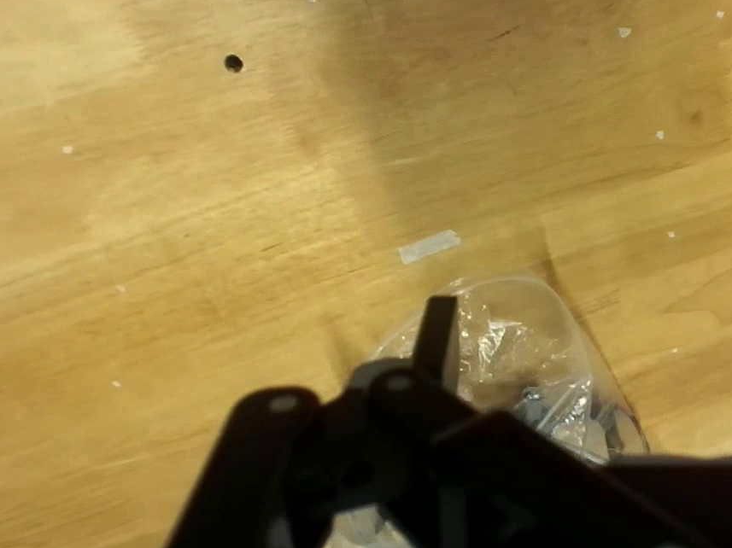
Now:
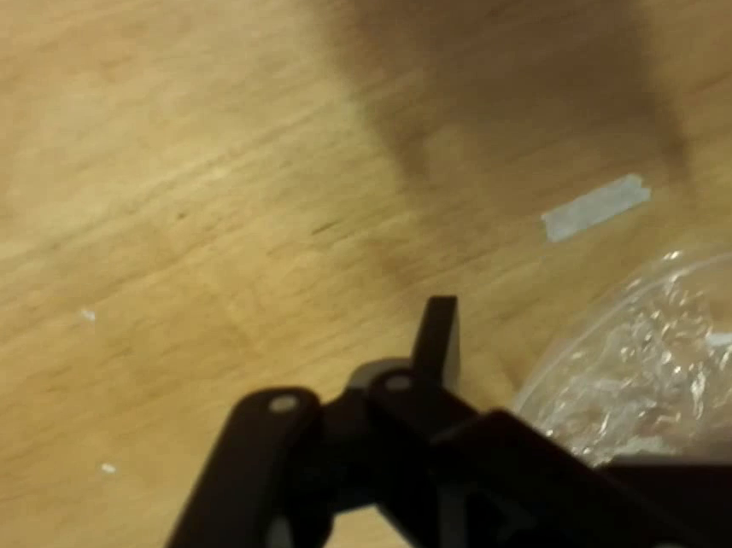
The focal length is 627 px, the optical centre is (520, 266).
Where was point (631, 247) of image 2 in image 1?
[450, 269]
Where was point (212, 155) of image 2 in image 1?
[209, 204]
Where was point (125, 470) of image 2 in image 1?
[127, 386]
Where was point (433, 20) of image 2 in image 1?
[341, 144]
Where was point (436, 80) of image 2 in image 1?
[341, 174]
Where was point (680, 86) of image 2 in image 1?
[476, 186]
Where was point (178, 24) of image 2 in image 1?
[199, 136]
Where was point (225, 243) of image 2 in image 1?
[211, 252]
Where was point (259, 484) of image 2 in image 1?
on the gripper
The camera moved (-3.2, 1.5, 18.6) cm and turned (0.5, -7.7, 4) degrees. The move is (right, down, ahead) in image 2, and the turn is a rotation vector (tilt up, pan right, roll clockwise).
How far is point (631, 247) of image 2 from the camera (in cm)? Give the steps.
In image 1: (450, 269)
Lens distortion: small
Corrected for the turn = (450, 269) rotated by (-0.5, 7.7, -4) degrees = (535, 276)
Shift in x = 535 - 631 = -96 px
Pixels from centre = 535 - 520 = 15 px
Depth = (focal length × move right - pixels from centre × move ahead) / shift = (627 × (-3.2) - 15 × 18.6) / (-96) = (-2006.4 - 279) / (-96) = -2285.4 / (-96) = 23.8 cm
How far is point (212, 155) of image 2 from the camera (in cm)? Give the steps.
In image 1: (209, 204)
Lens distortion: small
Corrected for the turn = (209, 204) rotated by (-0.5, 7.7, -4) degrees = (305, 231)
Shift in x = 305 - 212 = 93 px
Pixels from centre = 305 - 520 = -215 px
Depth = (focal length × move right - pixels from centre × move ahead) / shift = (627 × (-3.2) - (-215) × 18.6) / 93 = (-2006.4 - (-3999)) / 93 = 1992.6 / 93 = 21.4 cm
